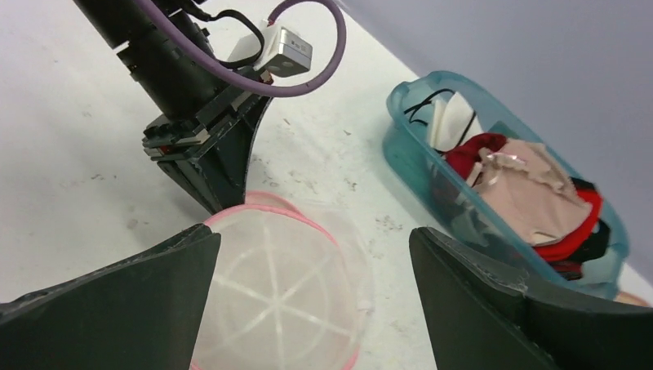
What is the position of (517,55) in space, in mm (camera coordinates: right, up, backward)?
(332, 224, -617)

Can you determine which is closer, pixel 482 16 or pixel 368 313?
pixel 368 313

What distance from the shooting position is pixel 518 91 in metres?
0.638

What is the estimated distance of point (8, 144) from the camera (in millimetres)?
320

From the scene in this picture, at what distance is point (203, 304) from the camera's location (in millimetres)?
132

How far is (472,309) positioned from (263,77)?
239 millimetres

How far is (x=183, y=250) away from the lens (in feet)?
0.368

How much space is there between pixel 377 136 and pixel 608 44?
1.213 ft

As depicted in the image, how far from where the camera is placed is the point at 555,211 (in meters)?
0.465

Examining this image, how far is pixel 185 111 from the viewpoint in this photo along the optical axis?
0.250 metres

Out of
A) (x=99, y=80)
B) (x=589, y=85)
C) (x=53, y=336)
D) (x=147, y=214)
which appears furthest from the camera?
(x=589, y=85)

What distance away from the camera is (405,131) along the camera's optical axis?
0.442 m

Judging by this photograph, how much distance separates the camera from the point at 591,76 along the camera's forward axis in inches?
22.12

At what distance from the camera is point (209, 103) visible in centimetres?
24.9

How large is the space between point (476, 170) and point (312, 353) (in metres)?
0.303

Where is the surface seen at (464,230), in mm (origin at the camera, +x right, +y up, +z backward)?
(179, -59, -460)

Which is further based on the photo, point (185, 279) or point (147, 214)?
point (147, 214)

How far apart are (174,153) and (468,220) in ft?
1.152

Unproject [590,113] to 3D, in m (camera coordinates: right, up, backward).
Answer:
(0.432, 0.117, -0.582)

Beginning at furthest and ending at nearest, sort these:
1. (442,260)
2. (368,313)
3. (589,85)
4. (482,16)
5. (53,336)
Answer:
(482,16), (589,85), (368,313), (442,260), (53,336)

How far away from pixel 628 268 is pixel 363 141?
1.687 ft

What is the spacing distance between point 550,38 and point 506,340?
2.151 ft

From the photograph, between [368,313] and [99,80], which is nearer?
[368,313]
